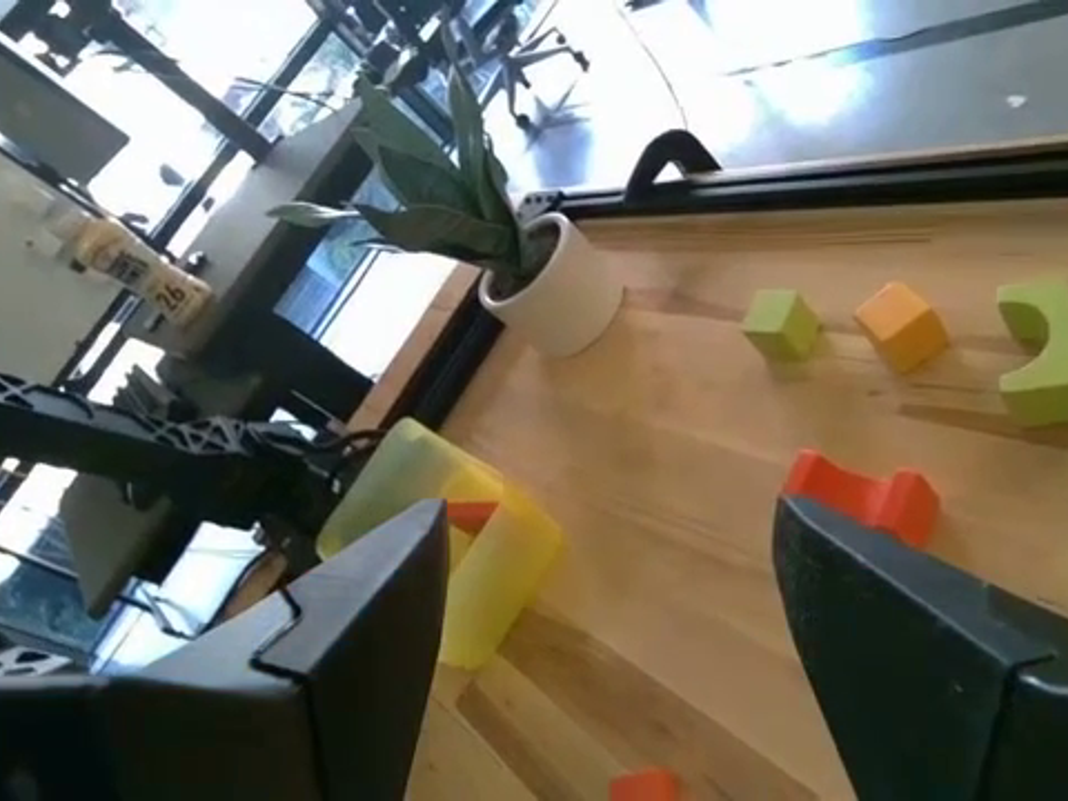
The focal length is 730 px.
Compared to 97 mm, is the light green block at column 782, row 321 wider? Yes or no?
no

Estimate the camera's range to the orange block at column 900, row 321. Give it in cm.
36.3 cm

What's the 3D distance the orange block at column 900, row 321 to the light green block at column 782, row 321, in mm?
69 mm

